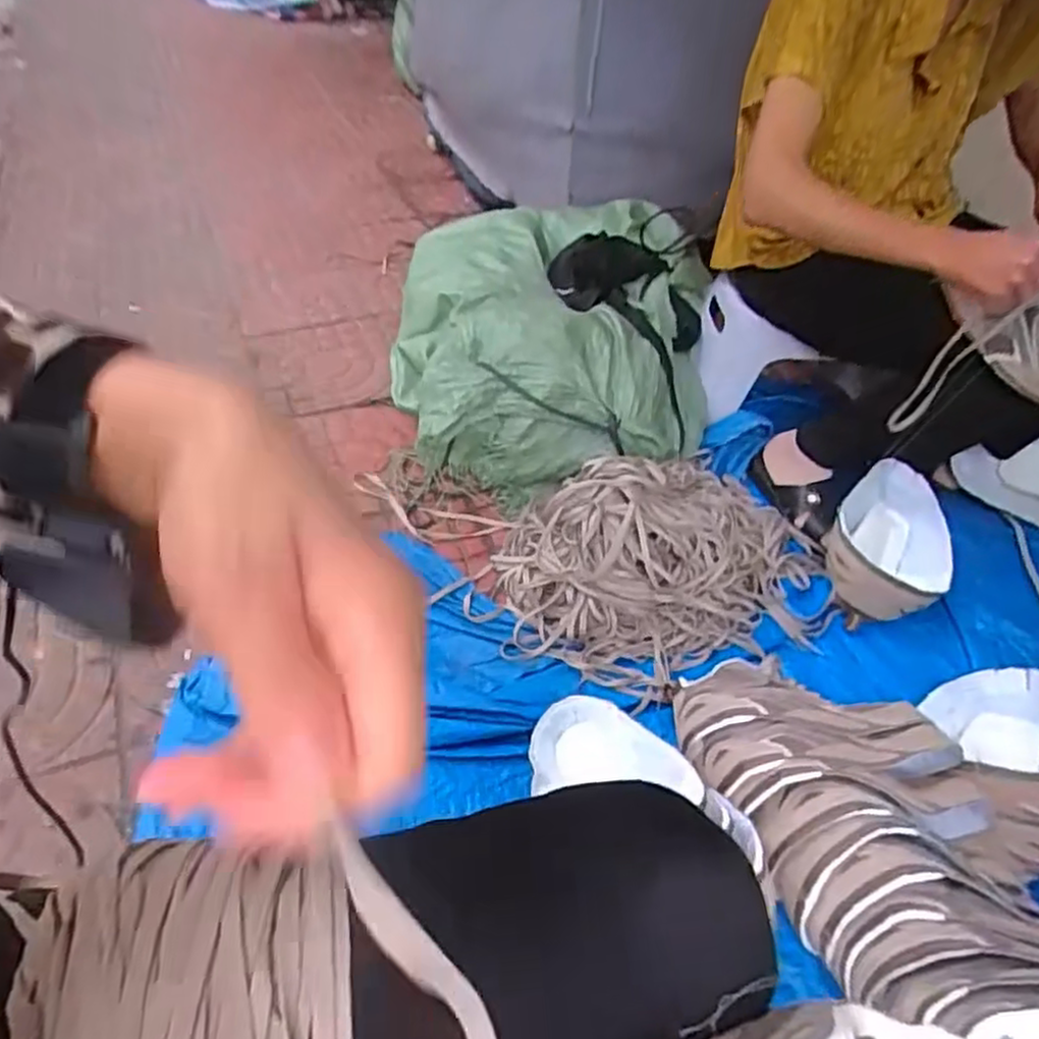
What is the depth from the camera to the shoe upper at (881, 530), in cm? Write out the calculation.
Opposite edges: (889, 458), (888, 621)
True size parallel to the image plane: about 22.7 cm
Size in the image = sqrt((889 - 888)^2 + (621 - 458)^2) = 163 px
Focal length: about 700 px
Distance from the camera = focal length * true size / size in the image = 700 * 22.7 / 163 = 97.5 cm
